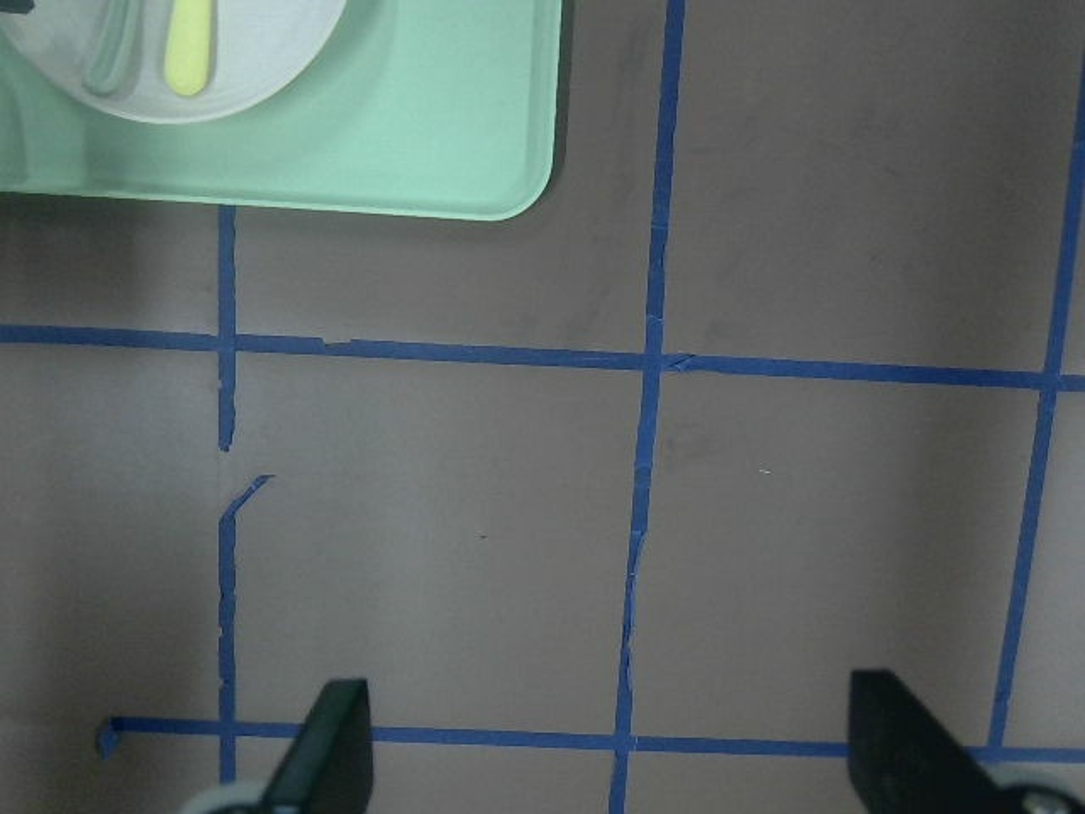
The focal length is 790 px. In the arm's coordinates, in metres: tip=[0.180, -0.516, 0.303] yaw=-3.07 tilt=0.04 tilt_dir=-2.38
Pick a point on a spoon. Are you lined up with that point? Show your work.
Spoon: pixel (190, 34)
Where the gripper would land: (556, 467)
Offset right in the picture ≈ -0.190 m
Offset up in the picture ≈ 0.239 m
Picture right, in the arm's axes = (cos(yaw), sin(yaw)) = (cos(-3.07), sin(-3.07)) = (-0.997, -0.072)
Picture up, in the arm's axes = (-sin(yaw), cos(yaw)) = (0.072, -0.997)
Move = offset right * picture right + offset up * picture up = -0.190 * (-0.997, -0.072) + 0.239 * (0.072, -0.997) = (0.207, -0.225) m
New position = tip + move = (0.180, -0.516) + (0.207, -0.225) = (0.387, -0.741) m
Length of the move = sqrt(0.207^2 + (-0.225)^2) = 0.306 m
Lined up (within 0.02 m)? 0.306 >= 0.02, so no
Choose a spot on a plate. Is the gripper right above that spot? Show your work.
Plate: pixel (265, 38)
Where the gripper would land: (556, 467)
Offset right in the picture ≈ -0.152 m
Offset up in the picture ≈ 0.239 m
Picture right, in the arm's axes = (cos(yaw), sin(yaw)) = (cos(-3.07), sin(-3.07)) = (-0.997, -0.072)
Picture up, in the arm's axes = (-sin(yaw), cos(yaw)) = (0.072, -0.997)
Move = offset right * picture right + offset up * picture up = -0.152 * (-0.997, -0.072) + 0.239 * (0.072, -0.997) = (0.169, -0.227) m
New position = tip + move = (0.180, -0.516) + (0.169, -0.227) = (0.349, -0.743) m
Length of the move = sqrt(0.169^2 + (-0.227)^2) = 0.283 m
Lined up (within 0.02 m)? 0.283 >= 0.02, so no
